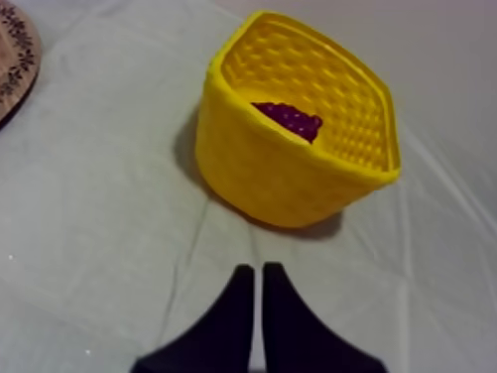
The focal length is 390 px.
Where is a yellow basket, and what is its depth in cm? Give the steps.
Pixel: (289, 179)
Opposite edges: (208, 69), (375, 189)
Size in the image = sqrt((375 - 208)**2 + (189 - 69)**2) = 206 px
Actual size ~ 15.6 cm
Distance from the camera = focal length * actual size / size in the image = 390 * 15.6 / 206 = 29.5 cm
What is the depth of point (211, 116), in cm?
28.5
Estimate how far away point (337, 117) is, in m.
0.457
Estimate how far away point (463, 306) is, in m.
0.415
